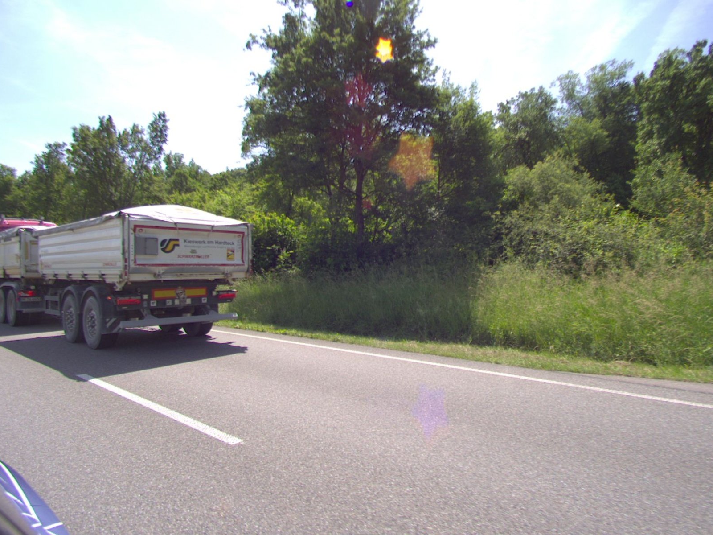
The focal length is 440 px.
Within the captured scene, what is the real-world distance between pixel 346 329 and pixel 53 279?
25.3 ft

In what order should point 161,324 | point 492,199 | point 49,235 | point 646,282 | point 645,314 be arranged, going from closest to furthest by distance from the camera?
point 161,324 → point 645,314 → point 646,282 → point 49,235 → point 492,199

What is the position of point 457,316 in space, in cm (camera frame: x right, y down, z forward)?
(266, 124, 1156)

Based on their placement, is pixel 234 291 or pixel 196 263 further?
pixel 234 291

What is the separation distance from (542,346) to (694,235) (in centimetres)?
585

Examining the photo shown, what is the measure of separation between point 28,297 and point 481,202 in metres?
14.1

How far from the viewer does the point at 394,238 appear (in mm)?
22052

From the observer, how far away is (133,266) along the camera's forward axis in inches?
299

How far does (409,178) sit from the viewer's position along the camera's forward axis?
783 inches

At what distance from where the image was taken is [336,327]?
13.6 m

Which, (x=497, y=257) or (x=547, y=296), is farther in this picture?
(x=497, y=257)

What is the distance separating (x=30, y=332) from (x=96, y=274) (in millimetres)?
5084

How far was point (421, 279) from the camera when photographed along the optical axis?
14.1 m

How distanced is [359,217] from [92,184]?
143 feet

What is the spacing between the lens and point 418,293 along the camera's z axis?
13.0 m

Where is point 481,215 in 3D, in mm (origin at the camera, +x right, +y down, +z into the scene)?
(4402, -1768, 15400)

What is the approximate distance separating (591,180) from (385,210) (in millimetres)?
8237

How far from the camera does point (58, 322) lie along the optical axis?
39.6ft

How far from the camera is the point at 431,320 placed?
11825 mm

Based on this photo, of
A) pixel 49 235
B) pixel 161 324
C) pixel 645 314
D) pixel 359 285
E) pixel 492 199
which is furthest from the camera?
pixel 492 199

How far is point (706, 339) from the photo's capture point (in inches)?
311

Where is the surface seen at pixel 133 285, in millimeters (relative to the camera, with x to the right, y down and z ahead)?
(-4455, 344, 9044)

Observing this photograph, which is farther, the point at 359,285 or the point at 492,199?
the point at 492,199
